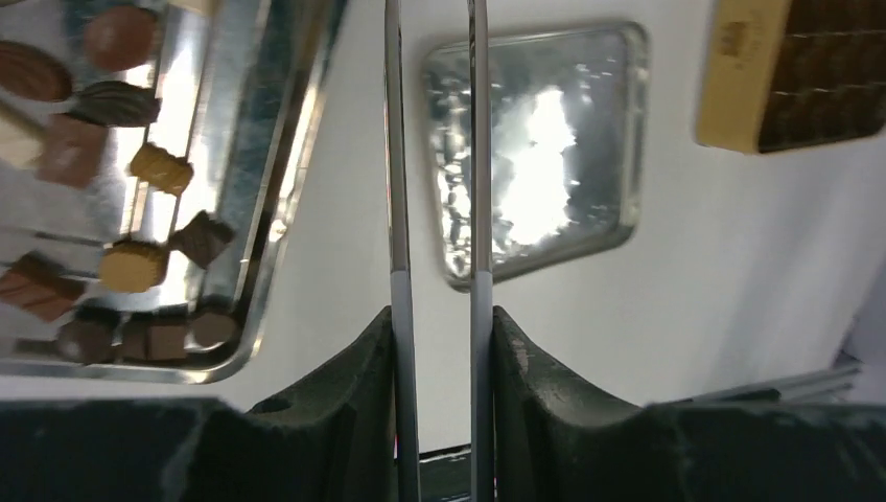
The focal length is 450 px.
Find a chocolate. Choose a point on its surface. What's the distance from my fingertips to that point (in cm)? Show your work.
Where the fingertips would meet: pixel (444, 309), depth ~ 14.9 cm
Chocolate: pixel (35, 77), depth ~ 21.5 cm
Ahead = object depth - fingertip depth = 21.5 - 14.9 = 6.6 cm
Right of the fingertips ~ -19.8 cm
Down from the fingertips ~ -10.3 cm
Distance = sqrt(ahead**2 + right**2 + down**2) = sqrt(6.6**2 + (-19.8)**2 + (-10.3)**2) = 23.3 cm
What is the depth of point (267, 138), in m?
0.276
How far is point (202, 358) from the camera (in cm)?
30.7
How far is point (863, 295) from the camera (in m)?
0.640
